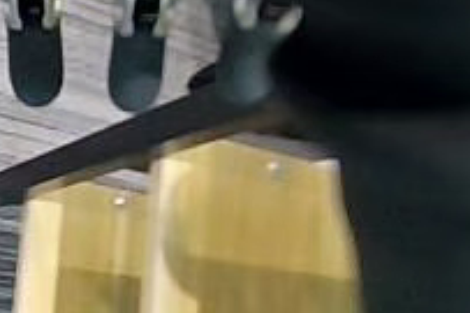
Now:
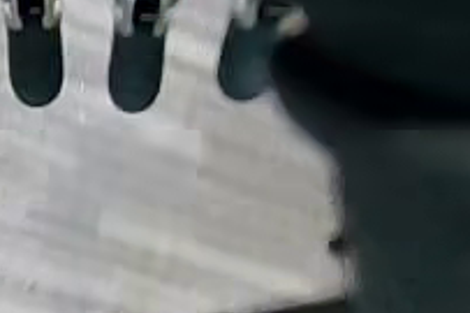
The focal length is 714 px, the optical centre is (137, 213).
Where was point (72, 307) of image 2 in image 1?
out of view
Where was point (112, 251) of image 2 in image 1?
out of view
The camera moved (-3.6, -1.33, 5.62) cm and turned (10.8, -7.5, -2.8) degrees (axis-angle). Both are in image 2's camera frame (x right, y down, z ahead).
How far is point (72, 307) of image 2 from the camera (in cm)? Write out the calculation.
Match in image 1: out of view, so can't triangulate
Depth by eye ≈ 63.6 cm
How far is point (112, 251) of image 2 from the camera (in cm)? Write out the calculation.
Match in image 1: out of view, so can't triangulate
Depth by eye ≈ 66.4 cm
